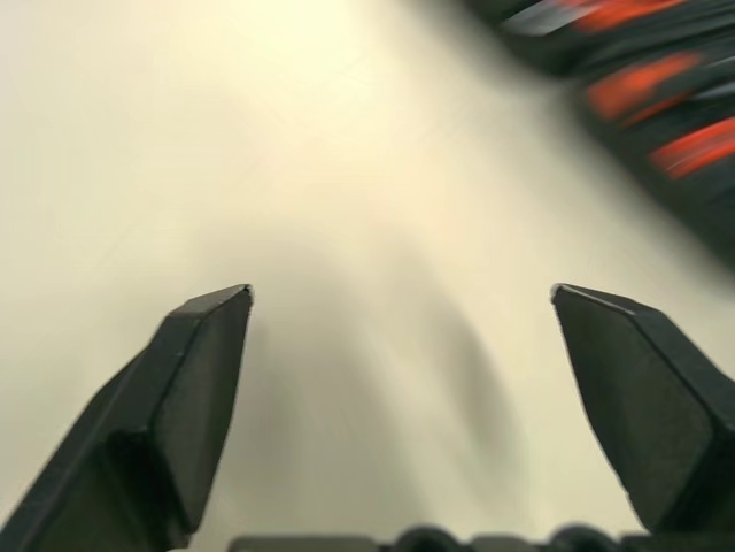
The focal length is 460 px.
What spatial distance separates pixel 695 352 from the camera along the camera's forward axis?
67 millimetres

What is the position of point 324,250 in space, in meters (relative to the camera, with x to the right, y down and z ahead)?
(-0.015, -0.009, 0.152)

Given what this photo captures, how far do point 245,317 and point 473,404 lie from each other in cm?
7.4

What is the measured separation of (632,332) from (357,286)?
0.088 meters

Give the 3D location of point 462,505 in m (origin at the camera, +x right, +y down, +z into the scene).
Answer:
(0.025, 0.061, 0.120)

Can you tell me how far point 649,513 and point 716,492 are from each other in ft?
0.038

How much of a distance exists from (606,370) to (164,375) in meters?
0.074

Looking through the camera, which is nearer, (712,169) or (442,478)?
(442,478)

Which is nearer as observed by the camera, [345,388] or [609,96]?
[345,388]

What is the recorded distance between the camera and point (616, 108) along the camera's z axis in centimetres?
19.8

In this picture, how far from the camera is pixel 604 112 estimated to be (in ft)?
0.659

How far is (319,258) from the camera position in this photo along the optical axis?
15.0 centimetres

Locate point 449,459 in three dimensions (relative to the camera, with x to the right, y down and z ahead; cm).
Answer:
(2.3, 5.1, 12.6)

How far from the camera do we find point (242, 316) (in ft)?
0.316

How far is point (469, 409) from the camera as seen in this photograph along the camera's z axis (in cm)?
13.4

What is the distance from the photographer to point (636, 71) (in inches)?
7.73

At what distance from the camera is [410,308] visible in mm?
147

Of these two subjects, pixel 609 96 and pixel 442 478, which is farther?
pixel 609 96

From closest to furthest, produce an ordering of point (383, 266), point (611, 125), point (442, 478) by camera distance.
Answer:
point (442, 478), point (383, 266), point (611, 125)

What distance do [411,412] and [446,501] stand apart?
0.025 meters

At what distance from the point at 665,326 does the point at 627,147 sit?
0.501 ft

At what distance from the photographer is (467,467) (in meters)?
0.126

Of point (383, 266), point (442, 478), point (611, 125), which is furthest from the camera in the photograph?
point (611, 125)
